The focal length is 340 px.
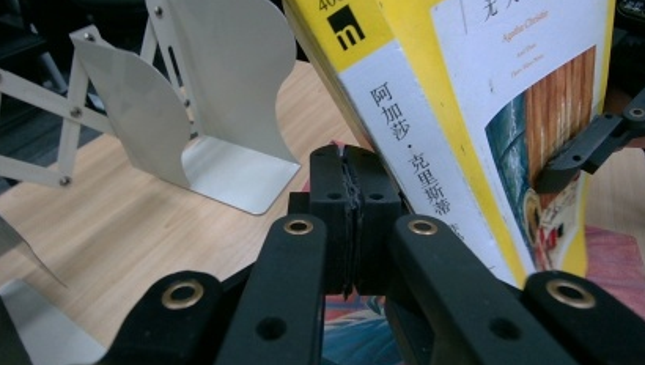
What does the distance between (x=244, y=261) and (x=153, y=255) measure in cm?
8.1

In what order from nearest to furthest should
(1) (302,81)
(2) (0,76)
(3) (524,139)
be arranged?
(3) (524,139) < (2) (0,76) < (1) (302,81)

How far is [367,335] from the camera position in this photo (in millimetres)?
201

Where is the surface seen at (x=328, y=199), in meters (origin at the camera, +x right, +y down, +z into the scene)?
(0.001, 0.004, 0.085)

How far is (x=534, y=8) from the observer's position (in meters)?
0.118

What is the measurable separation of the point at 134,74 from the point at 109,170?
0.559 feet

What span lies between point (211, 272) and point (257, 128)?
16.3 cm

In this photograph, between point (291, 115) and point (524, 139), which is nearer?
point (524, 139)

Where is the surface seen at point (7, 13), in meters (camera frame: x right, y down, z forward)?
(-1.273, -0.683, 1.355)

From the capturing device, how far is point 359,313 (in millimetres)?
210

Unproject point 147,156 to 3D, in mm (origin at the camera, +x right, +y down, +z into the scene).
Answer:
(-165, -25, 318)

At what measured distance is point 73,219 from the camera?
12.68 inches

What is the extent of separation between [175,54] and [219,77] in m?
0.049

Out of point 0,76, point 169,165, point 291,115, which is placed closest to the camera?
point 0,76

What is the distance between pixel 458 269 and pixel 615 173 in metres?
0.441

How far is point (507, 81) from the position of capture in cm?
12.1

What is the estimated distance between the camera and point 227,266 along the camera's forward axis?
0.288 metres

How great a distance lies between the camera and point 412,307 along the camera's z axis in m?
0.077

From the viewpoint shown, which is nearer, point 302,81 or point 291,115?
point 291,115

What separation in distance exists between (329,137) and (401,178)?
0.331m

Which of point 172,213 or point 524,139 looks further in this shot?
point 172,213

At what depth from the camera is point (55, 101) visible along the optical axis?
261 millimetres

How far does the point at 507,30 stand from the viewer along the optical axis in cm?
11.4
